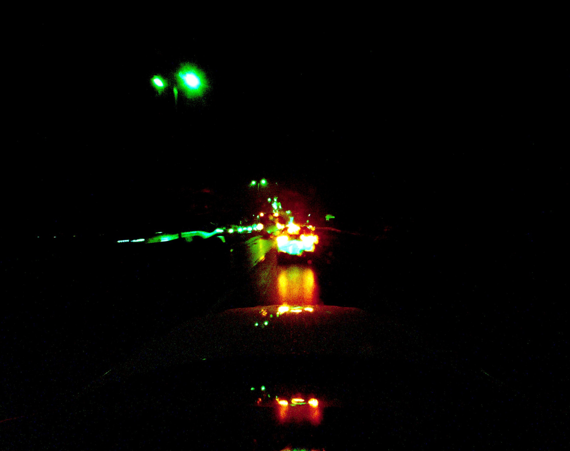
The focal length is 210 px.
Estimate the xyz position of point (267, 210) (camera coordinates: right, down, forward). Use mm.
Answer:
(-4303, -2781, 43315)

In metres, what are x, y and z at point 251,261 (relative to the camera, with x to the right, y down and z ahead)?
(-1.57, 1.54, 9.02)

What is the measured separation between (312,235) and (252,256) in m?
3.18

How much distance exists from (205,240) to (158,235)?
7959 millimetres

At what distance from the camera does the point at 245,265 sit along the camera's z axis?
814 cm

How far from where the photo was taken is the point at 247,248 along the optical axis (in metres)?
14.6

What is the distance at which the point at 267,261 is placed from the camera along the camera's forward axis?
29.4 feet

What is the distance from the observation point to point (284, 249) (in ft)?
29.9

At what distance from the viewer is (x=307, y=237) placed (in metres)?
9.21

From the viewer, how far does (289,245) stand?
9.13 meters

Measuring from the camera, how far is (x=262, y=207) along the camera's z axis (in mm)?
42924

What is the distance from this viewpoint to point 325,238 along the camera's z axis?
3983 centimetres

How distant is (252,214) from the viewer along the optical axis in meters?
42.6

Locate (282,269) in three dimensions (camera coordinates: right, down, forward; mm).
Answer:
(-230, 1529, 7365)

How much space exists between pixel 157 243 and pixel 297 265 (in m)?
6.85
